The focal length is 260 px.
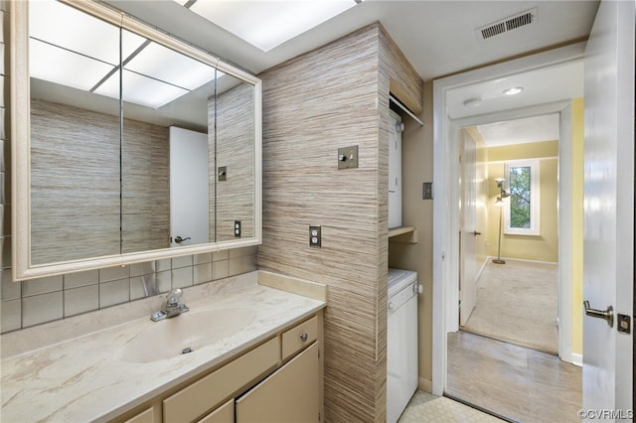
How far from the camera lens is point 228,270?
5.03 ft

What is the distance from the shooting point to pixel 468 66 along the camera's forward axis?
1599mm

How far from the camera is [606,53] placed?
96cm

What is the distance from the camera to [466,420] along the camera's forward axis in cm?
159

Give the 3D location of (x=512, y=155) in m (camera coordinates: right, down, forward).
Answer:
(3.86, -1.11, 5.18)

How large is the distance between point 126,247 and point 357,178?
1047mm

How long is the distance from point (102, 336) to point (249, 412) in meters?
0.64

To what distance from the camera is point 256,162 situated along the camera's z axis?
1545mm

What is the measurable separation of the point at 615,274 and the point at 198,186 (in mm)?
1715

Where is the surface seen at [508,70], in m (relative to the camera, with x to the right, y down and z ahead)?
(1.12, -0.82, 1.53)

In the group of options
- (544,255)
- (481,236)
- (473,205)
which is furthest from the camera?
(544,255)

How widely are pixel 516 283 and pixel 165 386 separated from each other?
201 inches

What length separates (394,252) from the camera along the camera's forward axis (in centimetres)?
196

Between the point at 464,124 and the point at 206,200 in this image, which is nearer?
the point at 206,200

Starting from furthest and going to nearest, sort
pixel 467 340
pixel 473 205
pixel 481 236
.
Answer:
1. pixel 481 236
2. pixel 473 205
3. pixel 467 340

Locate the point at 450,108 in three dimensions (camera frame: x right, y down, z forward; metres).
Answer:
(1.17, -0.90, 2.29)

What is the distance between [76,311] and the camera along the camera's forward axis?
100cm

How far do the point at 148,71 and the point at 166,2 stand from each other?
0.29 m

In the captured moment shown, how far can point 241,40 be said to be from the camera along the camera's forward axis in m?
1.31

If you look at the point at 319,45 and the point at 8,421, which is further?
the point at 319,45

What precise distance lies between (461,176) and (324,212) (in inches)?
75.0

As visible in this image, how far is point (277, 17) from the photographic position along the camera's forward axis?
1.19m
